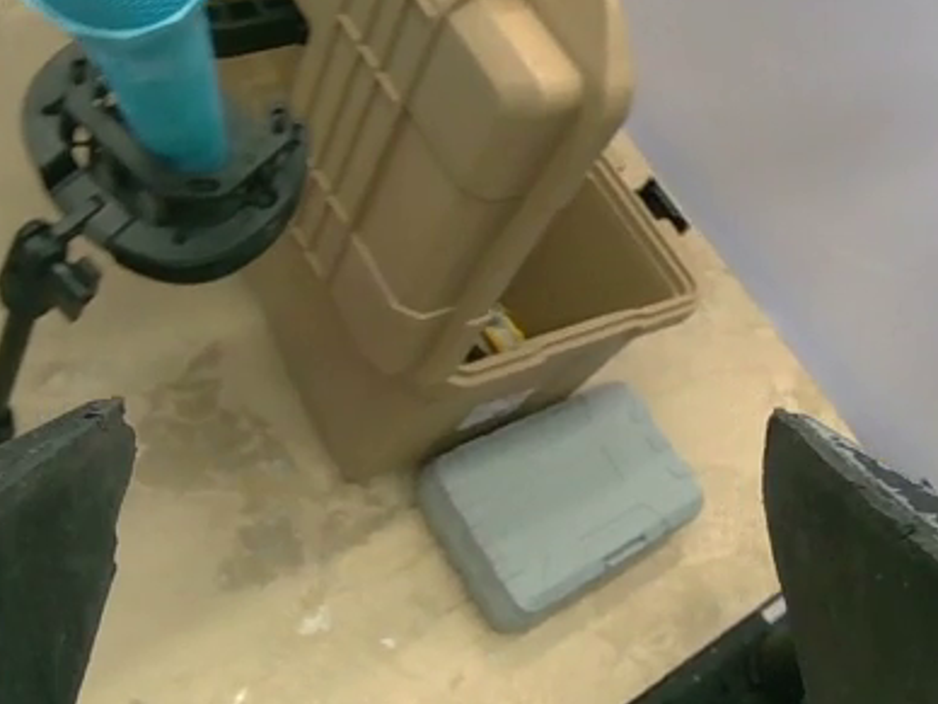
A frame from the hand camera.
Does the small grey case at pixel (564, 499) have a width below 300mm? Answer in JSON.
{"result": true}
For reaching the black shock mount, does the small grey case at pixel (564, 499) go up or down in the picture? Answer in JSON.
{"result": "up"}
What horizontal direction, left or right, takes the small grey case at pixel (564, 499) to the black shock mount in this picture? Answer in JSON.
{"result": "left"}
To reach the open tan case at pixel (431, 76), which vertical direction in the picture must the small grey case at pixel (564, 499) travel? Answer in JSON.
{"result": "up"}
